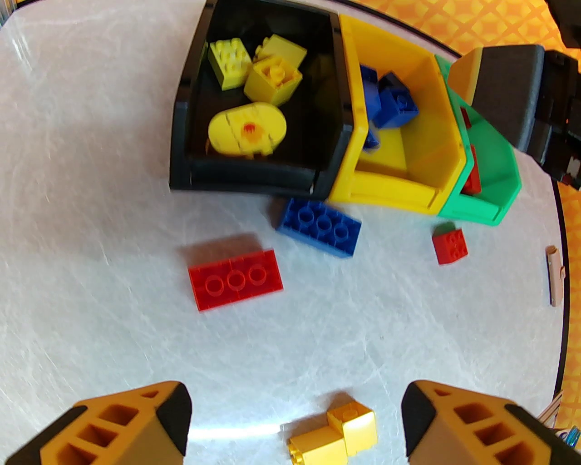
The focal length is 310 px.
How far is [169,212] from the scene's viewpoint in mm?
227

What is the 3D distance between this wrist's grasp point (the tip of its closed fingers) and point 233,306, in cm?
14.5

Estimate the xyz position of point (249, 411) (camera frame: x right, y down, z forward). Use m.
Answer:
(-0.032, 0.139, 0.222)

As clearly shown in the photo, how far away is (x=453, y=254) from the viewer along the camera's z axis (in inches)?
11.20

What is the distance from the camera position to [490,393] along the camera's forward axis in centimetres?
31.7

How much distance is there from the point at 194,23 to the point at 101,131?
0.163 m

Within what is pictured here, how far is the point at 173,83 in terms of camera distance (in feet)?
0.790

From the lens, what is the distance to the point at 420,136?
28.2cm

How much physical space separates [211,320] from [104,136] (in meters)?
0.184

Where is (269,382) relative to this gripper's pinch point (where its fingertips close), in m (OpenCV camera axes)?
(-0.010, 0.068, 0.139)

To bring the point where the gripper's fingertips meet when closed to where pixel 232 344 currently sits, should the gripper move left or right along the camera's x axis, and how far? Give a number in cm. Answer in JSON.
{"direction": "left", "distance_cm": 3.9}

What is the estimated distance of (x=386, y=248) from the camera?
284 mm

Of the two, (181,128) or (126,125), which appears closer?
(181,128)

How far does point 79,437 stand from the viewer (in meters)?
0.046

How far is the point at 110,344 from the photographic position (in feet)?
0.643

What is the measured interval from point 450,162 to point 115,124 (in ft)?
0.998

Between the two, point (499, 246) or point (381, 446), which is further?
point (499, 246)

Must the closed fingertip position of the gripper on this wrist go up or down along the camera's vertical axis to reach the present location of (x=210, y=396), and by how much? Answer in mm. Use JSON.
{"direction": "down", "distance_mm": 77}

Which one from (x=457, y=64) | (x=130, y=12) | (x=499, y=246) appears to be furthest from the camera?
(x=499, y=246)

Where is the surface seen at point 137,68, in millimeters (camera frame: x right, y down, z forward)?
(-148, -171, 231)

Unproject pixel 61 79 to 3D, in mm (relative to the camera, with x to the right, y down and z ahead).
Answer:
(-235, -169, 202)

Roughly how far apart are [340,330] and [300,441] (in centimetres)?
10.6

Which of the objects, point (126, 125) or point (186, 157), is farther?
point (126, 125)

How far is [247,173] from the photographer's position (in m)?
0.209

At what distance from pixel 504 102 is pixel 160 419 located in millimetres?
186

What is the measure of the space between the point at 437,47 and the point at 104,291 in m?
0.619

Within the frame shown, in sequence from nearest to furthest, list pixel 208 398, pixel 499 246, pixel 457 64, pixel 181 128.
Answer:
1. pixel 457 64
2. pixel 181 128
3. pixel 208 398
4. pixel 499 246
